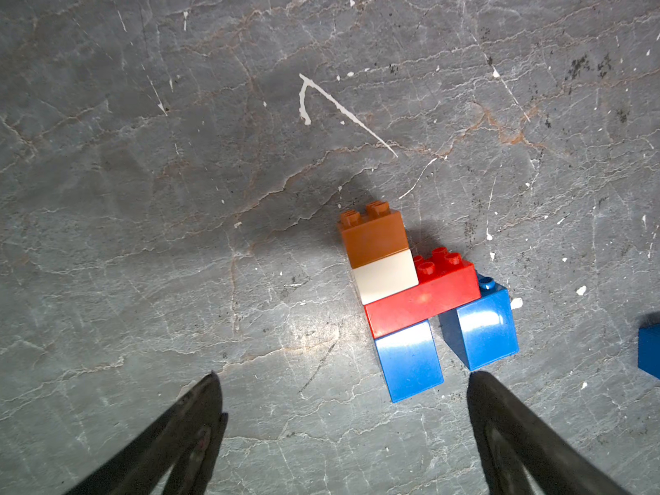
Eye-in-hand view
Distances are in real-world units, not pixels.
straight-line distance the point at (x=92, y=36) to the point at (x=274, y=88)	89mm.
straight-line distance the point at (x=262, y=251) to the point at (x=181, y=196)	51mm.
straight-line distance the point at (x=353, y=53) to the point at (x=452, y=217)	107mm.
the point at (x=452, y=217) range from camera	170mm.
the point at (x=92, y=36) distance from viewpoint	143mm.
